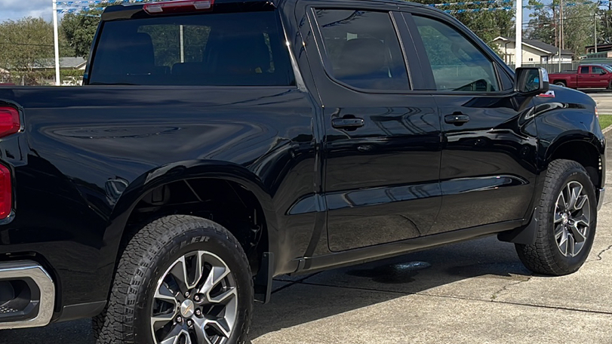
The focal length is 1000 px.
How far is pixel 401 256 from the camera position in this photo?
8.17 metres

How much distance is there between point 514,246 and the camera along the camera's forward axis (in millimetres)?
8270

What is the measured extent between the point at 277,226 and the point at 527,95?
2557 mm

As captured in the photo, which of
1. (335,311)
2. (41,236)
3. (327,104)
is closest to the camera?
(41,236)

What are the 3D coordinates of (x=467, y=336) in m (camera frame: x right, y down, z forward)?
(0.90, 0.92, 5.59)

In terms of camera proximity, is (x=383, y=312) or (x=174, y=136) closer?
(x=174, y=136)

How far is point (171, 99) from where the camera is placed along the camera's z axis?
4.52m

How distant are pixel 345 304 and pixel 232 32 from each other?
1966 millimetres

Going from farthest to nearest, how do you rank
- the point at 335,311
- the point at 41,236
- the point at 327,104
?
the point at 335,311 > the point at 327,104 > the point at 41,236

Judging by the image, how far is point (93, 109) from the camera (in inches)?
165

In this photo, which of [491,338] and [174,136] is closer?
[174,136]

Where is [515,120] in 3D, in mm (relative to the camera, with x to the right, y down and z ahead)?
(1380, -339, 6649)

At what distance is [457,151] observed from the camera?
20.0 ft

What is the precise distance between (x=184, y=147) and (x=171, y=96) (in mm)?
244

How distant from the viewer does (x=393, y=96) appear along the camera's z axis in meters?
5.69

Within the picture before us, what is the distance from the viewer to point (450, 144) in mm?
6042

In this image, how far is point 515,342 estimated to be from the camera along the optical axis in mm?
5462

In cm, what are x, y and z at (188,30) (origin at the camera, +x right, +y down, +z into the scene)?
(-68, -81, 574)

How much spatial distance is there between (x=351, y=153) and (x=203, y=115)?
1.03 m

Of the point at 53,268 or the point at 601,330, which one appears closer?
the point at 53,268

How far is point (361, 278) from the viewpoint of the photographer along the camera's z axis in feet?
23.7

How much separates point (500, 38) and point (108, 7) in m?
73.3

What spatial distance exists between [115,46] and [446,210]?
2.23 m
